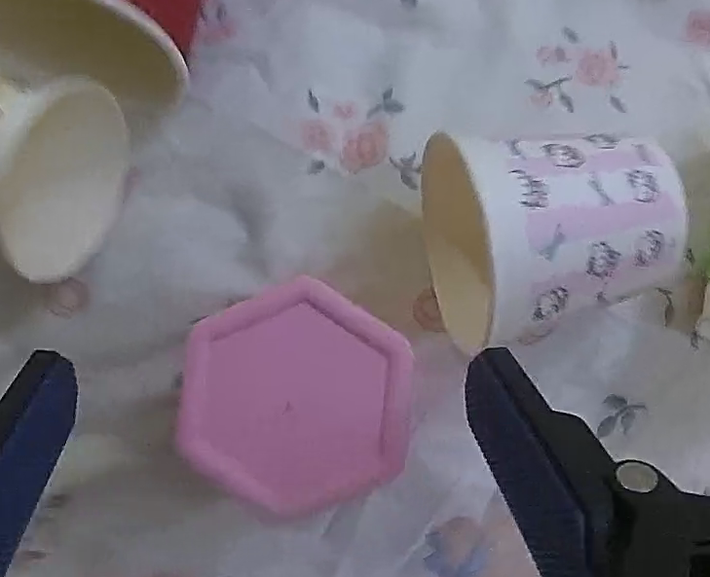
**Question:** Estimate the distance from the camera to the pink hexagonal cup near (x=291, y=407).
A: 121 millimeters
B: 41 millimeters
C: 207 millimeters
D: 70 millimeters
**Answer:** A

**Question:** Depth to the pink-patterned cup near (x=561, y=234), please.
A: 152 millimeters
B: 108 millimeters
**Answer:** A

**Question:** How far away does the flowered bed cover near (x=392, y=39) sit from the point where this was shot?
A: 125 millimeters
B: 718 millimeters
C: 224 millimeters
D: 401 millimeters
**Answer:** C

